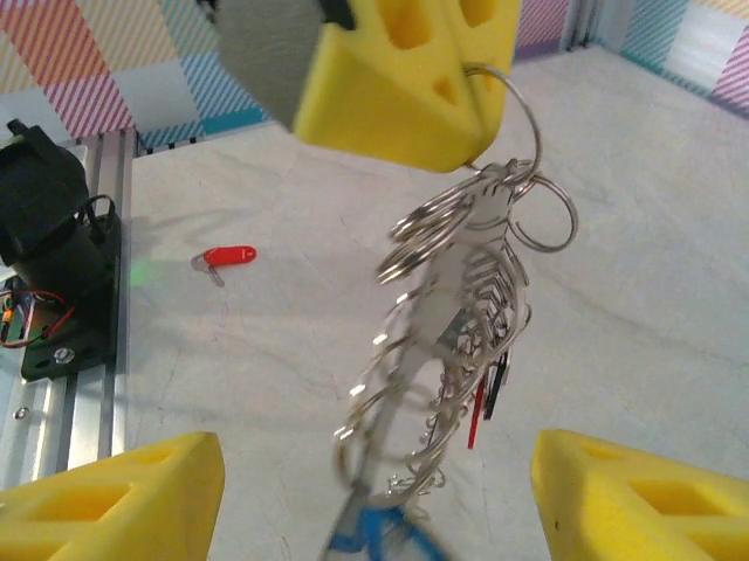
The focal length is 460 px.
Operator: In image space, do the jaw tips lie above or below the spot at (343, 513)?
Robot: The jaw tips appear above the spot at (343, 513) in the image.
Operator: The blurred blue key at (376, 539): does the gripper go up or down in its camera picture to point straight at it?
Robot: To line up on the blurred blue key at (376, 539), the camera view shows the gripper should go down.
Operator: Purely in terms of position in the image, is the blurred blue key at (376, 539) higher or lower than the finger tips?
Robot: The blurred blue key at (376, 539) is lower in the image.
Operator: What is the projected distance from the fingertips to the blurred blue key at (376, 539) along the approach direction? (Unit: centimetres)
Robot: Along where the gripper points, the separation between its tips and the blurred blue key at (376, 539) is 10.5 centimetres.
